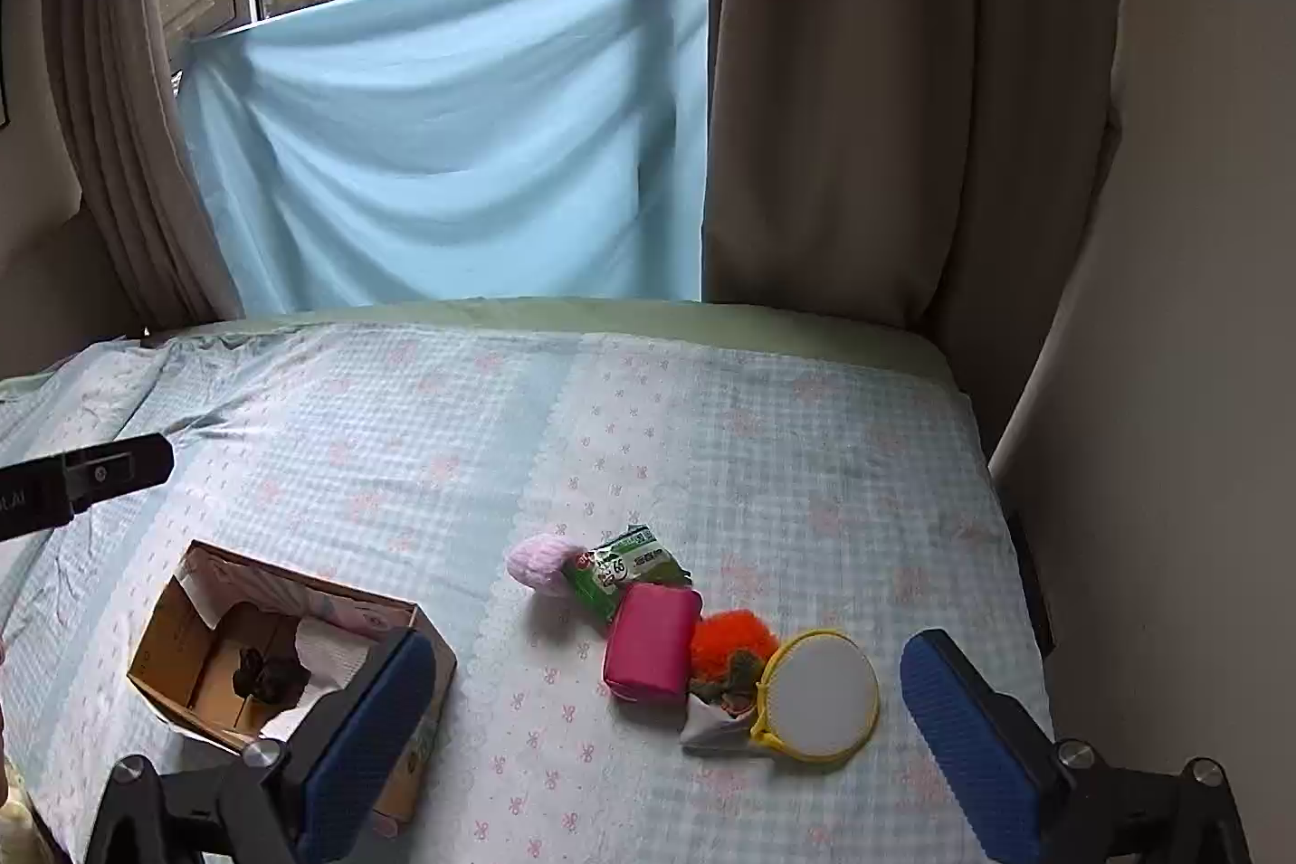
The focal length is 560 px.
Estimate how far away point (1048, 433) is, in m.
0.713
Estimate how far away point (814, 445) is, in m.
0.621
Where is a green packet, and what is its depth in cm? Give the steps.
Pixel: (629, 558)
Opposite edges: (581, 599), (666, 550)
Size in pixels = √((666 - 581)² + (599 - 550)²) = 98 px
Physical size ≈ 8.8 cm
Depth = focal length × physical size / size in pixels = 560 × 8.8 / 98 = 50.3 cm
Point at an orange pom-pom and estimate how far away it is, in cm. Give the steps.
Pixel: (730, 631)
Opposite edges: (690, 658), (765, 626)
Size in pixels = √((765 - 690)² + (658 - 626)²) = 82 px
Physical size ≈ 6.5 cm
Depth = focal length × physical size / size in pixels = 560 × 6.5 / 82 = 44.4 cm
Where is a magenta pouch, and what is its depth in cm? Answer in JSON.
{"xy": [644, 669], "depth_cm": 41.8}
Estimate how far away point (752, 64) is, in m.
0.585
